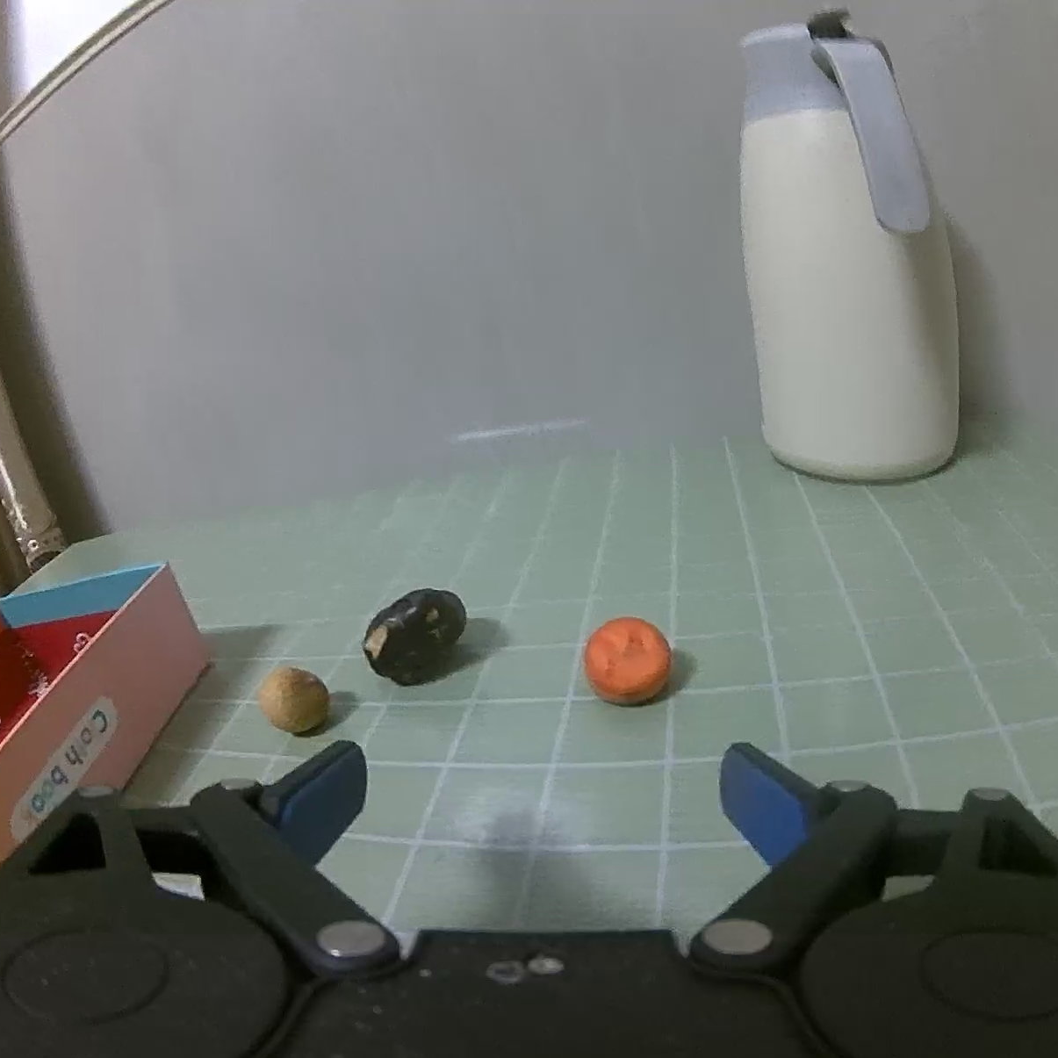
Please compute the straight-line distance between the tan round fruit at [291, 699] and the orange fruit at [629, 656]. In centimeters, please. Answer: 12.7 centimeters
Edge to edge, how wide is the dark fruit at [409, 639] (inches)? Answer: 1.3 inches
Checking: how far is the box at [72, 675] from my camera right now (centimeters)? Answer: 20.7 centimeters
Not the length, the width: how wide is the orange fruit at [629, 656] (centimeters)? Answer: 3.0 centimeters
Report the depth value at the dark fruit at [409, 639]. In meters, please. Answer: 0.248 meters
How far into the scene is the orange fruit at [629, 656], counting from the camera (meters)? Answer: 0.220 meters
